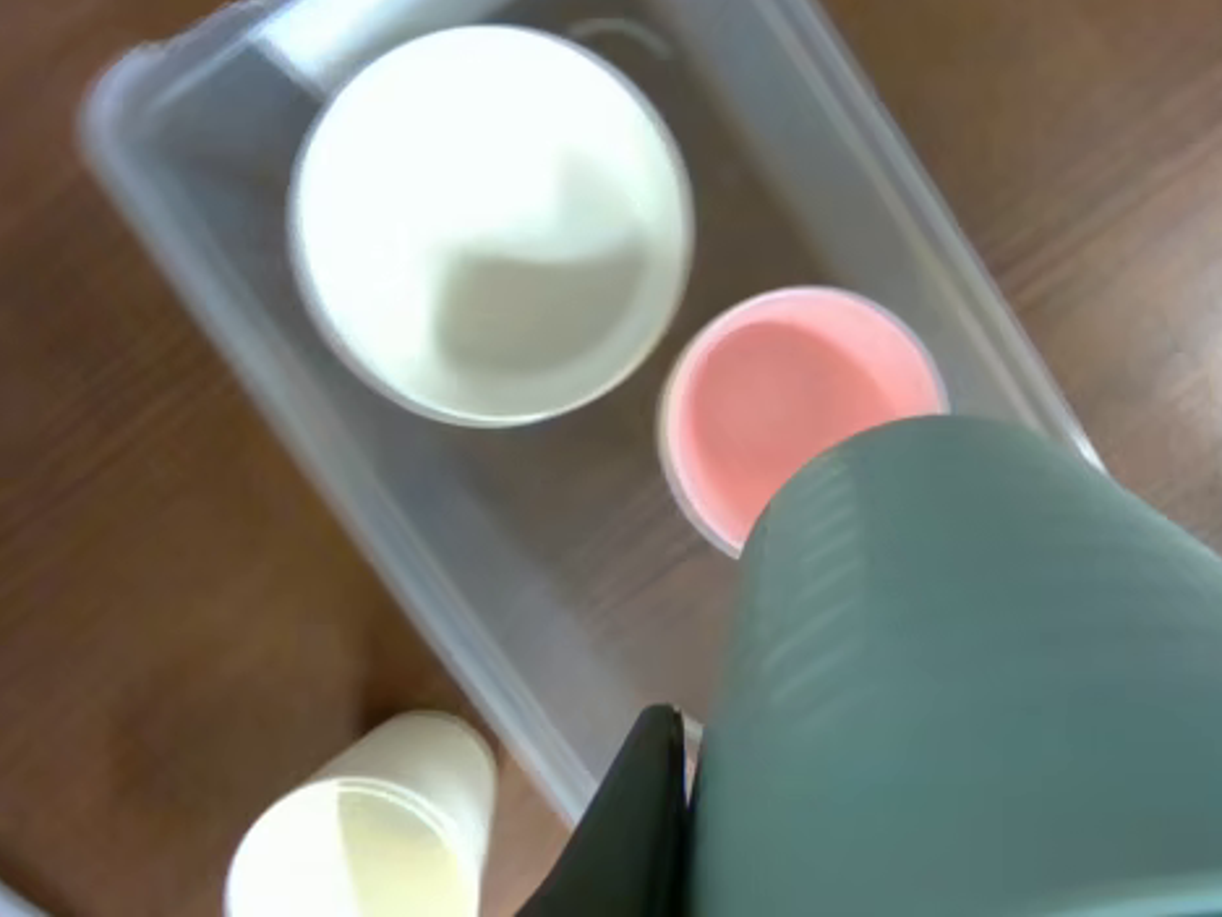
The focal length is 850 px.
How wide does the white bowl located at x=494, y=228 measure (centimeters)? 12.3
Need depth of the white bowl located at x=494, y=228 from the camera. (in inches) 10.9
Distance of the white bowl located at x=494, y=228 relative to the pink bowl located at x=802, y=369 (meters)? 0.114
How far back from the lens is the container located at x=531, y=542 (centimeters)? 33.9
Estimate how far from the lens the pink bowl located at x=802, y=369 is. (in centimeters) 24.0
